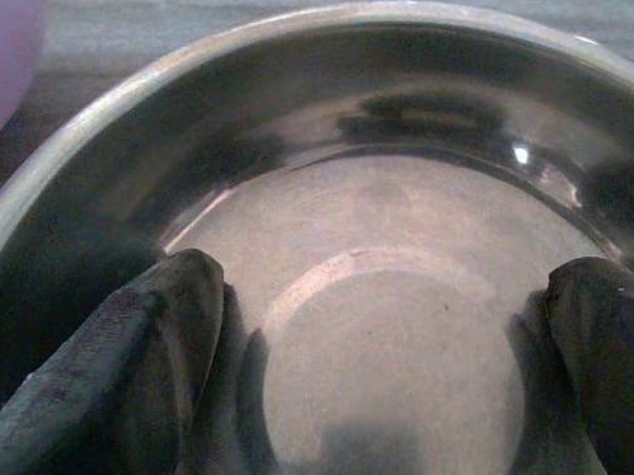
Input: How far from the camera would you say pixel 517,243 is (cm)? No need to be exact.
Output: 11 centimeters
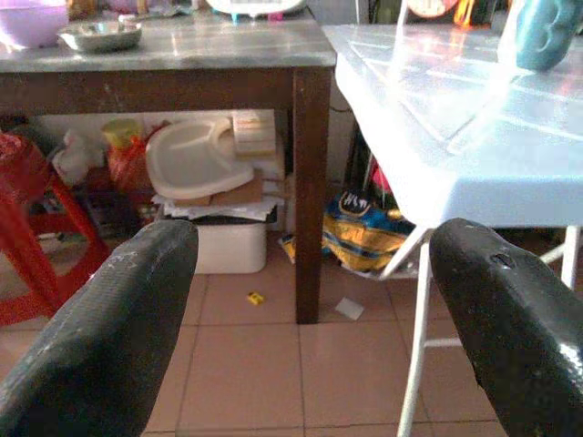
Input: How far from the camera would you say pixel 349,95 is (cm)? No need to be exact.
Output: 50 centimeters
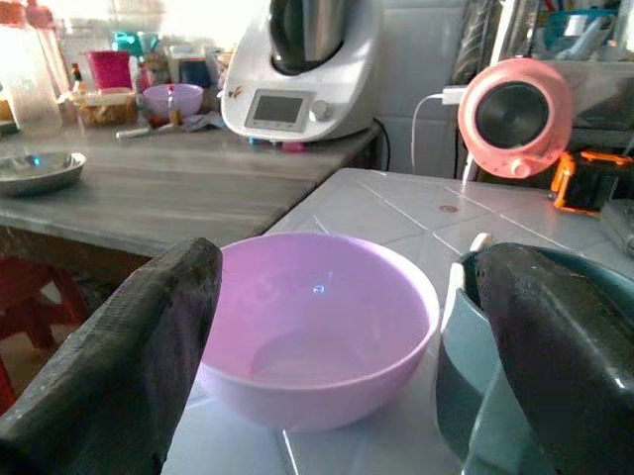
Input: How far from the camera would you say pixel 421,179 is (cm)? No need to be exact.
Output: 62 centimeters
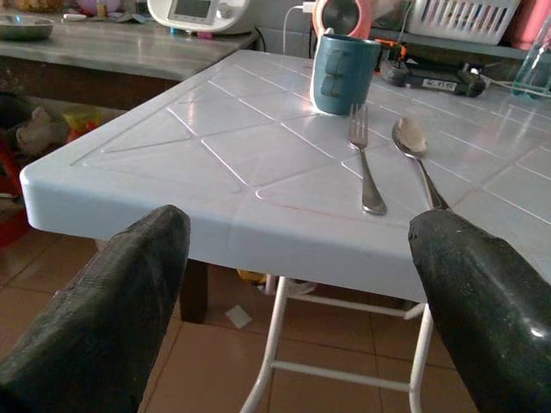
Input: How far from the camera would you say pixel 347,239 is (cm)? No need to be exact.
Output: 23 centimeters
